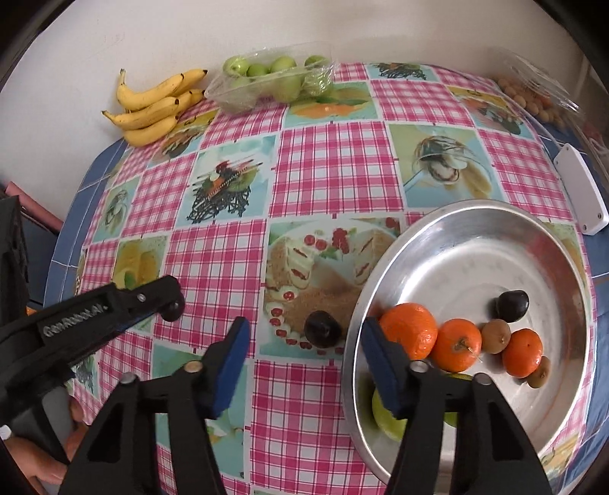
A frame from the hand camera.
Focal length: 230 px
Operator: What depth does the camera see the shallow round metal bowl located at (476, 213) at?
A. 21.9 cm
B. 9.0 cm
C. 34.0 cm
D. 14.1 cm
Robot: D
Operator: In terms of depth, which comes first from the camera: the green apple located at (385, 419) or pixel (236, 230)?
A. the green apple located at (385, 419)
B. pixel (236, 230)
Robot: A
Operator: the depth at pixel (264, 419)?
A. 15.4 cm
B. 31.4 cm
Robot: A
